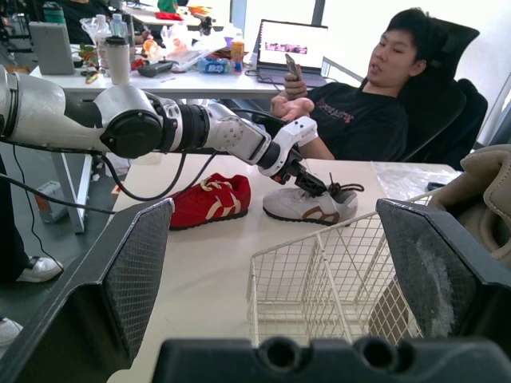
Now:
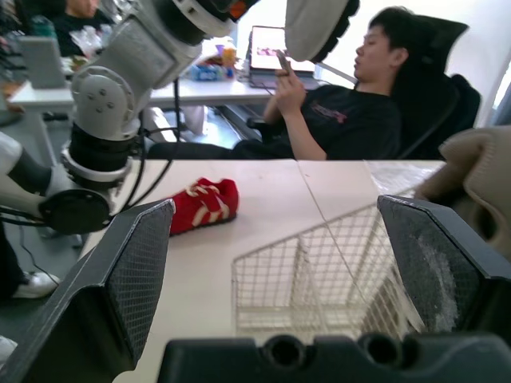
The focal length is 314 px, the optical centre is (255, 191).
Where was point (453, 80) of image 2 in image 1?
[460, 85]
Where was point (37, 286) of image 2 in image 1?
[41, 271]
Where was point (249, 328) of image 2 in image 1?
[263, 319]
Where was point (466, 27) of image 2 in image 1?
[478, 33]
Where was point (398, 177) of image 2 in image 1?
[403, 179]
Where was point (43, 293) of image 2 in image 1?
[46, 277]
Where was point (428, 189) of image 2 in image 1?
[444, 196]
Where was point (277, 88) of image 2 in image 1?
[285, 87]
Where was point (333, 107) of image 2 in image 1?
[340, 107]
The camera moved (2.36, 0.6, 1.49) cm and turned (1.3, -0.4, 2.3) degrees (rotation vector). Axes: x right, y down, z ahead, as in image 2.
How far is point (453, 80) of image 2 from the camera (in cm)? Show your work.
Same point in image 1: (460, 85)
Lens distortion: too large to triangulate
Depth by eye ≈ 93.1 cm
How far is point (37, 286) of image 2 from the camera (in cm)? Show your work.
Same point in image 1: (41, 271)
Lens distortion: small
Corrected for the turn = (41, 271) rotated by (-1.3, 0.4, -2.3) degrees = (46, 287)
Parallax in x = 46 - 37 = 9 px, too small to triangulate
Depth by eye ≈ 116.7 cm
